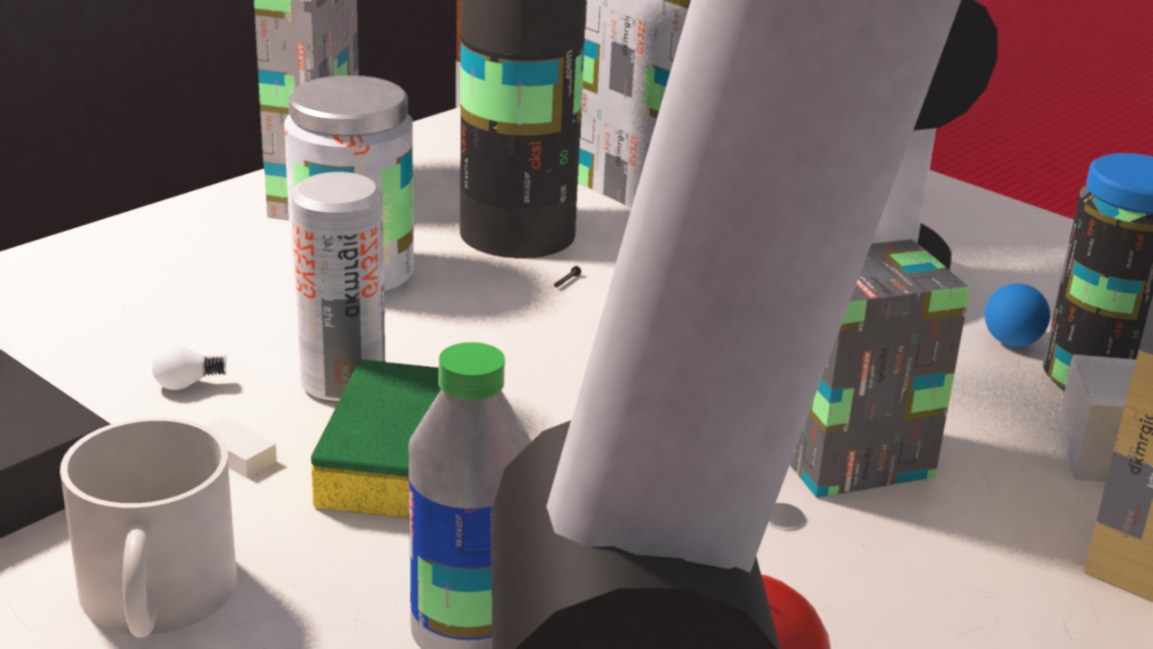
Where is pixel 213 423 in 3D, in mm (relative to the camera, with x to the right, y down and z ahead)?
(-212, 57, 902)

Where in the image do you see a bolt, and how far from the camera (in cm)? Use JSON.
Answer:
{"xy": [572, 273], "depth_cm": 110.8}

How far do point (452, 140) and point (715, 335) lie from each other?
2.970 ft

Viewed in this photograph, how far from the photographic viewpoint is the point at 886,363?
852mm

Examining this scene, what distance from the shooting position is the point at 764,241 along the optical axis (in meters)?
0.44

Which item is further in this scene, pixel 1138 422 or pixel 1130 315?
pixel 1130 315

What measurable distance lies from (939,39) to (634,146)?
77.6 cm

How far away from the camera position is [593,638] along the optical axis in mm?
486

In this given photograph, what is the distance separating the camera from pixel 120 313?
3.408 ft

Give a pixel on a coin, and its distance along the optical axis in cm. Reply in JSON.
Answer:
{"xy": [786, 516], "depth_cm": 86.2}

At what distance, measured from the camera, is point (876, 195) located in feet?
1.47

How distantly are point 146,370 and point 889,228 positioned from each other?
50.3 centimetres

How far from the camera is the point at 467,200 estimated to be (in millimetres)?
1137

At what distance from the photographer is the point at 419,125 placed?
1360 millimetres

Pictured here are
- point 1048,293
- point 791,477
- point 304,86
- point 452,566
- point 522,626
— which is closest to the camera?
point 522,626

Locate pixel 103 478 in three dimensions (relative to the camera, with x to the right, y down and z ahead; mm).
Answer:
(-240, 78, 786)

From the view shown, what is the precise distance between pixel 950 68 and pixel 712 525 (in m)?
0.60

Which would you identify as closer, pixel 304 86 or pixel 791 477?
pixel 791 477

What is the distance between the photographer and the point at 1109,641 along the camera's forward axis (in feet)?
2.57
